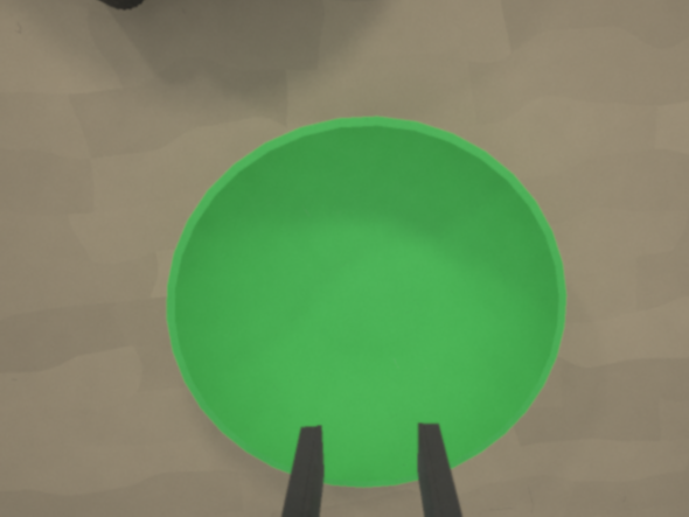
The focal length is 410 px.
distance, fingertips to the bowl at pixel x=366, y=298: 0.091 meters
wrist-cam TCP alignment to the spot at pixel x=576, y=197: right: 0.094 meters, up: 0.046 meters
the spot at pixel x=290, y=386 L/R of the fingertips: left
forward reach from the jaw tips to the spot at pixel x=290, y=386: 0.080 meters
